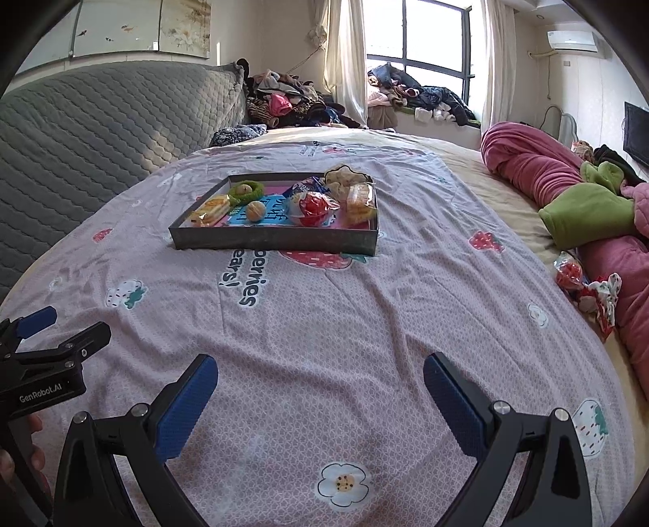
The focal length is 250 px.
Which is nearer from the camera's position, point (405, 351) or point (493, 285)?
point (405, 351)

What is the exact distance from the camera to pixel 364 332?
0.203 metres

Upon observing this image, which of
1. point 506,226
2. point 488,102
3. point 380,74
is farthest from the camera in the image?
point 380,74

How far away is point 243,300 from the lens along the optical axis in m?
0.238

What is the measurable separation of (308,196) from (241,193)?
0.173 metres

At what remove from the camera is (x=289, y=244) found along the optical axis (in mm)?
313

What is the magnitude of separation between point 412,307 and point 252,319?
5.84 inches

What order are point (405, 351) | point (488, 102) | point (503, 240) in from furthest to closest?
point (488, 102)
point (503, 240)
point (405, 351)

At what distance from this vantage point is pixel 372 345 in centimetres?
19.2

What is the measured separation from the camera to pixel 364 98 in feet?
6.511

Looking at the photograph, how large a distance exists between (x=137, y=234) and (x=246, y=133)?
106.8cm

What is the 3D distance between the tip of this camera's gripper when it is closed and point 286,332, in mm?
80

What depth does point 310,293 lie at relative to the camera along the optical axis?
242mm

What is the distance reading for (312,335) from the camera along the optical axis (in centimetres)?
20.1

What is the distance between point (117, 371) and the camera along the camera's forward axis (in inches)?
6.22

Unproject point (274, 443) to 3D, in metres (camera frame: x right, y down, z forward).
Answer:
(-0.030, 0.100, 0.131)

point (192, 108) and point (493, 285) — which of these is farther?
point (192, 108)

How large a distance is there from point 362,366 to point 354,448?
6.4 centimetres

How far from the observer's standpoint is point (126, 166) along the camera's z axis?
0.605m

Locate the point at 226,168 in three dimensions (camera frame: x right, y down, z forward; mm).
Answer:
(-266, -322, 606)

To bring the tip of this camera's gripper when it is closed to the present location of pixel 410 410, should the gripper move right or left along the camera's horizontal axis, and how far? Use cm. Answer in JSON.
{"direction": "right", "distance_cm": 6.0}

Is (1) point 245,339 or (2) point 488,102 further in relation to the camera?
(2) point 488,102

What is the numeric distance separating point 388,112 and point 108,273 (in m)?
2.819

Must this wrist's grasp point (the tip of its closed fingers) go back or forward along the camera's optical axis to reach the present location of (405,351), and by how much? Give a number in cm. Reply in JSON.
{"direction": "forward", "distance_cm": 5.3}

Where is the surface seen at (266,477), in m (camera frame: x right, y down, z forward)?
(-0.033, 0.115, 0.112)

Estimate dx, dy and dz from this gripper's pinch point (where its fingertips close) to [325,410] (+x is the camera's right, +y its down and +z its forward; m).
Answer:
(0.001, 0.047, 0.021)

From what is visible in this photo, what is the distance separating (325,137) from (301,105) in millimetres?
811
